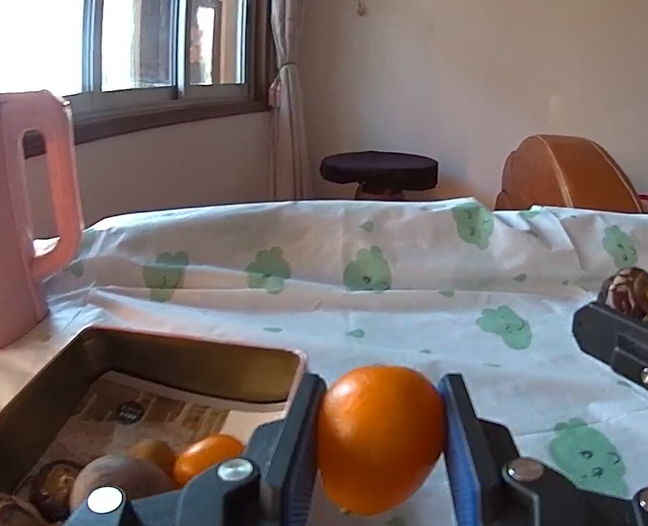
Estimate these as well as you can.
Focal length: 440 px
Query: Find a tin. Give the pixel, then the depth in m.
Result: (x=193, y=353), 0.24 m
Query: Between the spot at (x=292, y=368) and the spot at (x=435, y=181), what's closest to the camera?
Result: The spot at (x=292, y=368).
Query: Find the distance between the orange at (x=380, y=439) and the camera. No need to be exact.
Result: 0.09 m.
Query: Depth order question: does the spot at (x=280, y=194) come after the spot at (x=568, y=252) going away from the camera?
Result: Yes.
